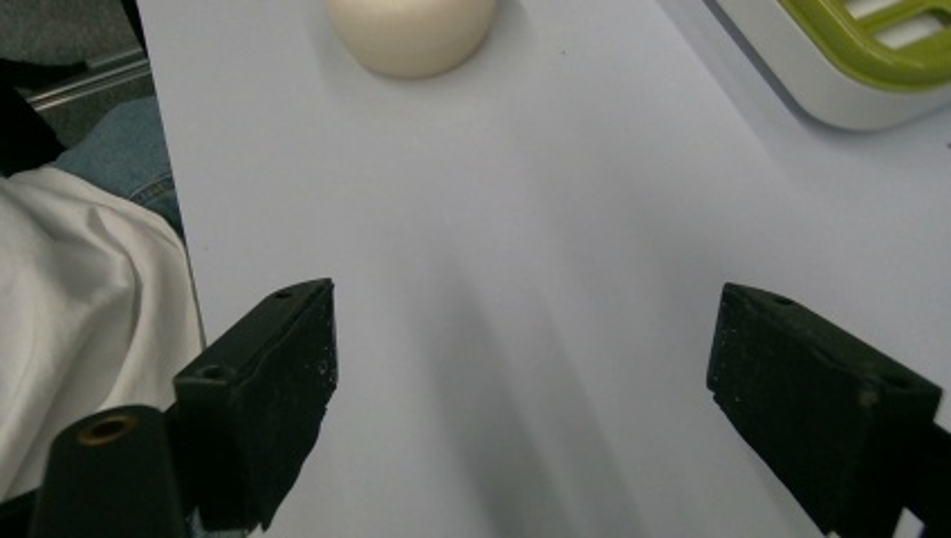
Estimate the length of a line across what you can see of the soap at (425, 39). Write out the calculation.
True span ≈ 5.3 cm
Edge pixels: (342, 39), (483, 39)
Span in the image = 483 - 342 = 141 px
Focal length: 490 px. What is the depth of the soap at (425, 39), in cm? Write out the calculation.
Distance = focal length · true span / span in the image = 490 · 5.3 / 141 = 18.4 cm
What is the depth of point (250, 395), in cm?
6.1
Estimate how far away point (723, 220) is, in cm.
16.1
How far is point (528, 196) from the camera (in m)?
0.171
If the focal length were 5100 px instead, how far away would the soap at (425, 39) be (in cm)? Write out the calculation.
Distance = focal length · true span / span in the image = 5100 · 5.3 / 141 = 191.7 cm
